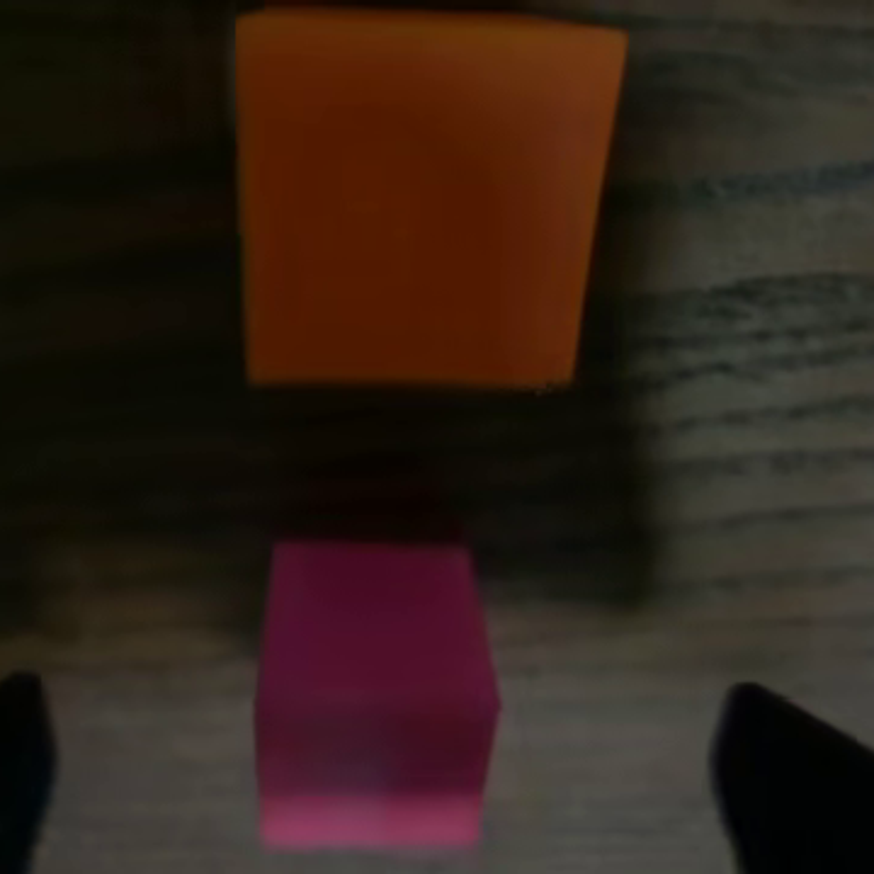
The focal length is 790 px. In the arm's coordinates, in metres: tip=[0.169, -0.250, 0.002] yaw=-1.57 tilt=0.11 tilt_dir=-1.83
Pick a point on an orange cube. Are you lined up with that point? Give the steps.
Orange cube: pixel (428, 197)
Where the gripper would land: (375, 730)
Error right in the picture ≈ 0.005 m
Error up in the picture ≈ 0.065 m
Picture right, in the arm's axes = (cos(yaw), sin(yaw)) = (cos(-1.57), sin(-1.57)) = (0.001, -1.000)
Picture up, in the arm's axes = (-sin(yaw), cos(yaw)) = (1.000, 0.001)
Move = error right · picture right + error up · picture up = 0.005 · (0.001, -1.000) + 0.065 · (1.000, 0.001) = (0.065, -0.005) m
Target = tip + move = (0.169, -0.250) + (0.065, -0.005) = (0.234, -0.255) m
Length of the move = √(0.065² + (-0.005)²) = 0.065 m
Lined up (within 0.02 m)? 0.065 ≥ 0.02, so no
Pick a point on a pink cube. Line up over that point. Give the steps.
Pink cube: pixel (375, 693)
Where the gripper would land: (375, 730)
Error right in the picture ≈ 0.000 m
Error up in the picture ≈ 0.015 m
Picture right, in the arm's axes = (cos(yaw), sin(yaw)) = (cos(-1.57), sin(-1.57)) = (0.001, -1.000)
Picture up, in the arm's axes = (-sin(yaw), cos(yaw)) = (1.000, 0.001)
Move = error right · picture right + error up · picture up = 0.000 · (0.001, -1.000) + 0.015 · (1.000, 0.001) = (0.015, 0.000) m
Target = tip + move = (0.169, -0.250) + (0.015, 0.000) = (0.184, -0.250) m
Length of the move = √(0.015² + 0.000²) = 0.015 m
Lined up already (within 0.02 m)? 0.015 < 0.02, so yes
